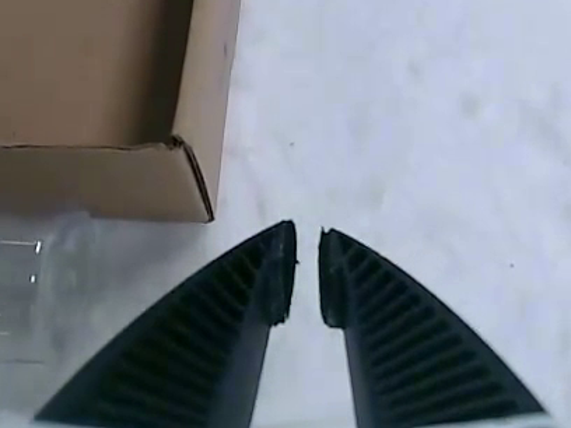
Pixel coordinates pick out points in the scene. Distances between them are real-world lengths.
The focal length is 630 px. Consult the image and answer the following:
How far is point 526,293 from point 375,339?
10.5cm

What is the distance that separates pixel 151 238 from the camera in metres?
0.197

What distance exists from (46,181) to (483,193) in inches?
5.15

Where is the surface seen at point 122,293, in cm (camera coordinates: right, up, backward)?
(-4.7, -2.3, -19.1)

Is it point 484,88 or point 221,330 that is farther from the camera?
point 484,88

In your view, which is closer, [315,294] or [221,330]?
[221,330]

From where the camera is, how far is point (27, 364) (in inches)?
7.22

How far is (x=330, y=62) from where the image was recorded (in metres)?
0.222

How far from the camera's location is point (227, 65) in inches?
7.95

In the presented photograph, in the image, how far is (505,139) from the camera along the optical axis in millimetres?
210

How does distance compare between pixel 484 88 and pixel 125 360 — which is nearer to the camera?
pixel 125 360

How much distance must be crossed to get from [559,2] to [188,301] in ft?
0.648

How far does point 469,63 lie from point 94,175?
136mm

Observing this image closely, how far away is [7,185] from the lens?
17.3 cm

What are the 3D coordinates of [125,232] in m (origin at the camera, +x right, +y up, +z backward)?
(-0.048, -0.006, -0.198)

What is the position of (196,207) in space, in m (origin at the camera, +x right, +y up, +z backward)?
(-0.026, 0.002, -0.185)

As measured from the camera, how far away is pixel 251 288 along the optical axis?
0.383 ft

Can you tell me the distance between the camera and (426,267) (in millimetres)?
194

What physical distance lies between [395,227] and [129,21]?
0.392ft

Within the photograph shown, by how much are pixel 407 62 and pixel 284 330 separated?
105mm

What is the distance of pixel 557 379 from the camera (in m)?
0.181
